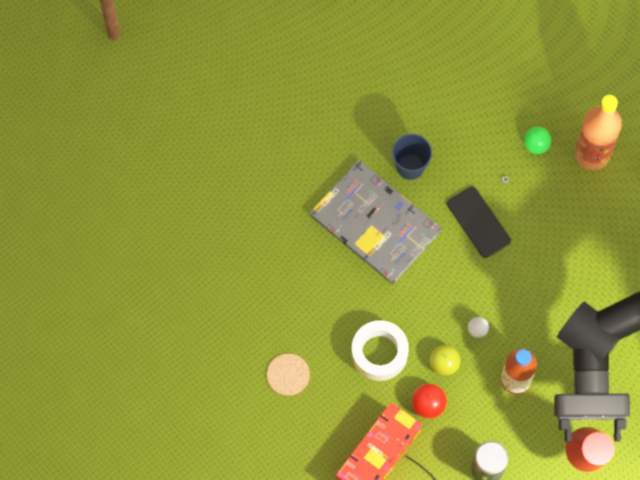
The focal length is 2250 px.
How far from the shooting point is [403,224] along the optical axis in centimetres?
472.3

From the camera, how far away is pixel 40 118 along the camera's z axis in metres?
4.816

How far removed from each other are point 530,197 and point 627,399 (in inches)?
22.54

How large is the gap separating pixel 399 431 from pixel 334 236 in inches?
18.00

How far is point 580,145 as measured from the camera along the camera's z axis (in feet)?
15.438

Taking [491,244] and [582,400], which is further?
[491,244]

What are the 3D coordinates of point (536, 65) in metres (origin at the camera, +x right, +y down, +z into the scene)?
(0.466, -0.376, 4.850)

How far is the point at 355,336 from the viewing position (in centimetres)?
462.0

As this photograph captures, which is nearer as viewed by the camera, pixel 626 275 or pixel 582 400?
pixel 582 400

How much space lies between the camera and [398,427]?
4544 mm

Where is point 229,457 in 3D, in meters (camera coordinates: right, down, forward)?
(-0.185, 0.444, 4.594)

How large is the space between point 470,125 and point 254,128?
1.513 ft

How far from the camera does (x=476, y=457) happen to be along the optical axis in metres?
4.470

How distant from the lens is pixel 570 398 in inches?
171.86

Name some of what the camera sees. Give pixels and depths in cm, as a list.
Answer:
- bottle [518,371]: 449.3 cm

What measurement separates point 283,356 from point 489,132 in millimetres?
659

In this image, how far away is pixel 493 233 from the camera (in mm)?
4728

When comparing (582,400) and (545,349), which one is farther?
(545,349)
